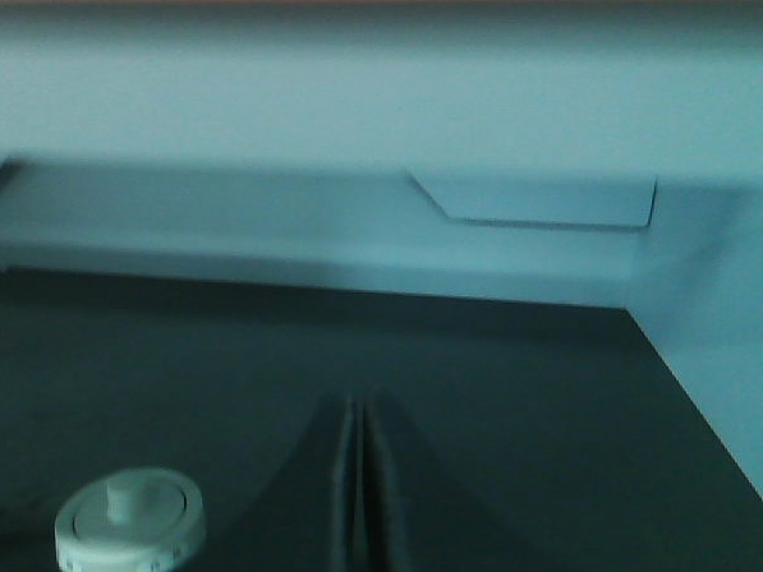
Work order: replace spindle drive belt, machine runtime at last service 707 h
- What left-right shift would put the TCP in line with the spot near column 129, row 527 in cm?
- 12.0 centimeters to the left.
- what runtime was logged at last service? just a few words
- 707 h
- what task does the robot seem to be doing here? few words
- possibly approaching a round, pale knobbed object
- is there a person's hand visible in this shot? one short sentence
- No, there's no hand in view.
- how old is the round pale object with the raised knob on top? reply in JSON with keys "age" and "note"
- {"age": null, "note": "can't tell the age from a photo"}
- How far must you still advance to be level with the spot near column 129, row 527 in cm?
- 17.3 centimeters.
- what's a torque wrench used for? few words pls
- tightening fasteners to a set torque
